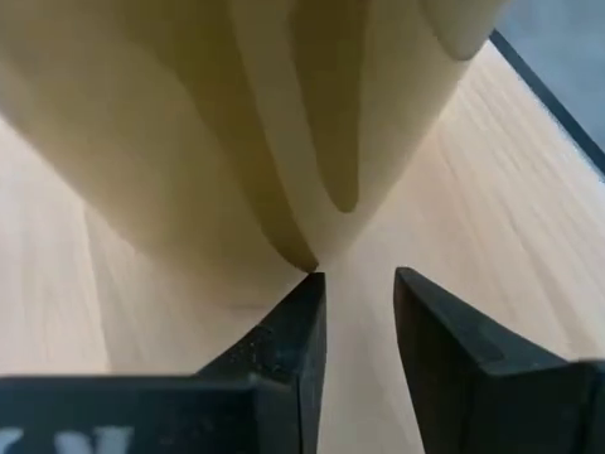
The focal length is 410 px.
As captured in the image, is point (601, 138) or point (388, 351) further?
point (601, 138)

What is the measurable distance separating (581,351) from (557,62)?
5.783 feet

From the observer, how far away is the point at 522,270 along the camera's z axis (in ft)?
0.483

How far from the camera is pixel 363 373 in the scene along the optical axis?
0.403 feet

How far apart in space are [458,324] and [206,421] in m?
0.051

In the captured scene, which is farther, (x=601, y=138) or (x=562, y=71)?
(x=562, y=71)

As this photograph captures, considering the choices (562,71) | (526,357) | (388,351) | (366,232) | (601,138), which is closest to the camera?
(526,357)

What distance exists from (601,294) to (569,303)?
0.047ft

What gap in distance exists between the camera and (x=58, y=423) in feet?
0.121

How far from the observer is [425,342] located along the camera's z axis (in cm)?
8.1

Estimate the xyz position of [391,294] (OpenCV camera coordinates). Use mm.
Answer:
(30, 23, 138)

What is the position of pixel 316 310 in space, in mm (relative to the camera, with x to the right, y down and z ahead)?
(3, 16, 81)

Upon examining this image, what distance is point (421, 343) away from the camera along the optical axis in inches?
3.24

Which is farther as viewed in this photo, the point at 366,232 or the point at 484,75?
the point at 484,75

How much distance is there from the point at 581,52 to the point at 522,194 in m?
1.822

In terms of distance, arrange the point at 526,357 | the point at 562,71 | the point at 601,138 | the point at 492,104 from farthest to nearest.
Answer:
the point at 562,71 → the point at 601,138 → the point at 492,104 → the point at 526,357

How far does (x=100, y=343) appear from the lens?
5.25 inches

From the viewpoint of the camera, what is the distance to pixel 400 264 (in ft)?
0.477

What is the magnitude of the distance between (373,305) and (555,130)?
125 mm

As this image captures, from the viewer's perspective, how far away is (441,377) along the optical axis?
7.3cm

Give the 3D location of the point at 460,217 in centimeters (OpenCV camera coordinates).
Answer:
(6.1, -0.4, 15.7)

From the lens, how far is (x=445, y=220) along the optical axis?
0.511ft

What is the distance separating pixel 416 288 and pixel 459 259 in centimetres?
6.5
